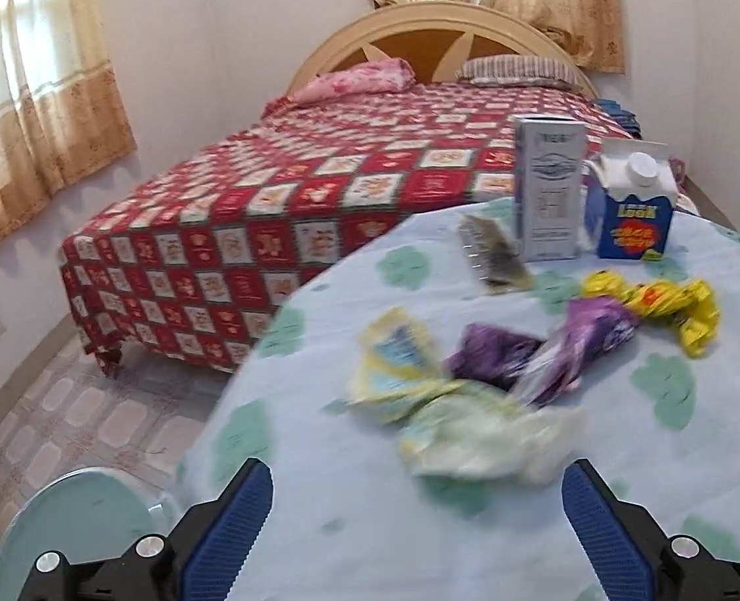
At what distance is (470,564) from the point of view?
0.15m

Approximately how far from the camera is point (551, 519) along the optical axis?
0.524ft

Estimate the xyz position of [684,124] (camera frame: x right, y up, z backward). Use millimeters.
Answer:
(1849, 1184, -1771)

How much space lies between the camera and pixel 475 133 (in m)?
0.85

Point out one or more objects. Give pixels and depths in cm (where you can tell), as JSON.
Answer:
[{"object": "crumpled pale wrapper", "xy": [482, 434], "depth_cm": 17.5}, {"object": "curtained windows", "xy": [1, 141]}, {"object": "bin", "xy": [67, 522]}]

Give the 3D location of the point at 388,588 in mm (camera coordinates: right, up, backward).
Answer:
(5, -125, -145)

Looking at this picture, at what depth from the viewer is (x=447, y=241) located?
1.267 ft

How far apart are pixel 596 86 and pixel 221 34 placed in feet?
8.52

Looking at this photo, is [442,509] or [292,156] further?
[292,156]

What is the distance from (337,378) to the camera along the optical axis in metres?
0.26

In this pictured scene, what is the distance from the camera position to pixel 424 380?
21.6 cm

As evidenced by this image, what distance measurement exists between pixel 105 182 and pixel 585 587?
259.2 cm

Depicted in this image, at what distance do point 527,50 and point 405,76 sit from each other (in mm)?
725

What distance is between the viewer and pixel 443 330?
0.29 m

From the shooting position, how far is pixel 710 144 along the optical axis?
154.2 cm

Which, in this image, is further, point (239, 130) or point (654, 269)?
point (239, 130)

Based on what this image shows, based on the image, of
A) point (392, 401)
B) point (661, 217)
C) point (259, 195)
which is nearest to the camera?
point (392, 401)

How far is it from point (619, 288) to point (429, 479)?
0.633ft
